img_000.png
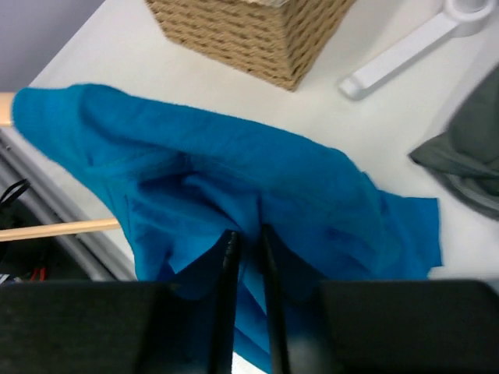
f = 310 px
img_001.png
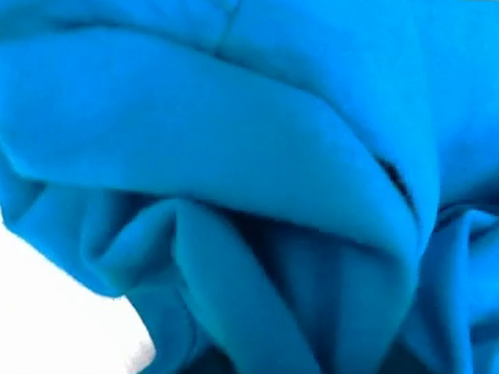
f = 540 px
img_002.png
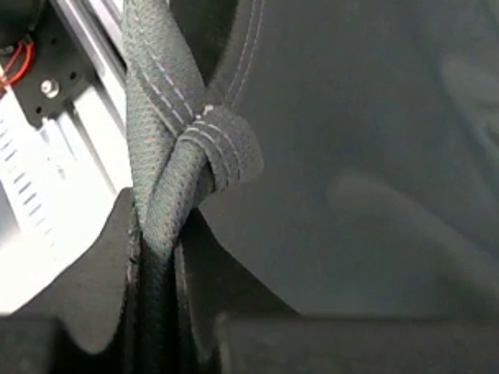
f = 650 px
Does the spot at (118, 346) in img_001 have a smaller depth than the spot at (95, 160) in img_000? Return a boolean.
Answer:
false
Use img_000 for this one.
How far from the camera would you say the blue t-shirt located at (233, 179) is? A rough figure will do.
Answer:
approx. 12 cm
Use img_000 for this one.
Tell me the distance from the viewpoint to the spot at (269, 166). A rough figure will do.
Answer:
approx. 11 cm
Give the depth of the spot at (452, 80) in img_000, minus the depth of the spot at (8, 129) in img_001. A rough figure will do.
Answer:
26 cm
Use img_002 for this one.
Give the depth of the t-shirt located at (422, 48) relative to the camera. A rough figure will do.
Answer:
approx. 35 cm
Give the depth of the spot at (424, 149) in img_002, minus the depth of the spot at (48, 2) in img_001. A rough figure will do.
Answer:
21 cm
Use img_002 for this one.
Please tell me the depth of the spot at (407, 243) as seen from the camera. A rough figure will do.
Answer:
approx. 31 cm
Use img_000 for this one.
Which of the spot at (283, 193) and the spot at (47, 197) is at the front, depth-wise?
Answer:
the spot at (283, 193)
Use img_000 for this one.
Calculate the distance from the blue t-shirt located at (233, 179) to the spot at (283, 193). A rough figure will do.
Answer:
approx. 2 cm
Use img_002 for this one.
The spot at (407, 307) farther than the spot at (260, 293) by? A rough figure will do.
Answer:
approx. 22 cm
